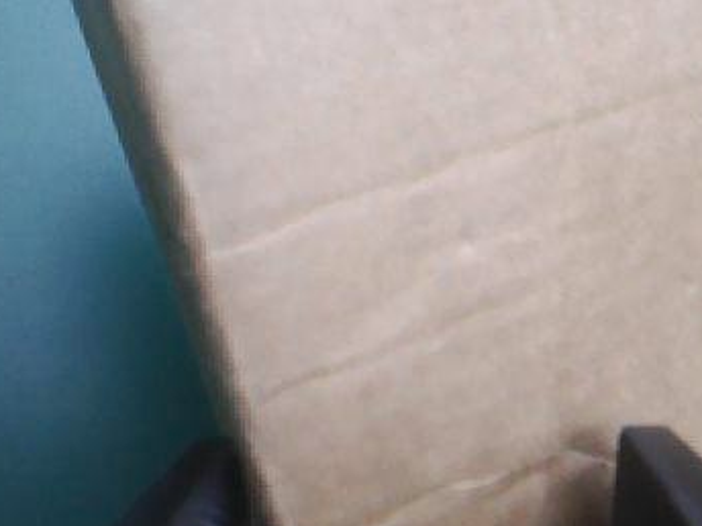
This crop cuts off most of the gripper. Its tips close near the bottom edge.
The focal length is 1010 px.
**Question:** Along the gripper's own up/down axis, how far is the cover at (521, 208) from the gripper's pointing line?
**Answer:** 1.3in up

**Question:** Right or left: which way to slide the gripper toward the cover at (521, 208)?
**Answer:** right

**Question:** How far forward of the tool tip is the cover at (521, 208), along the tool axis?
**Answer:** approx. 0.6in

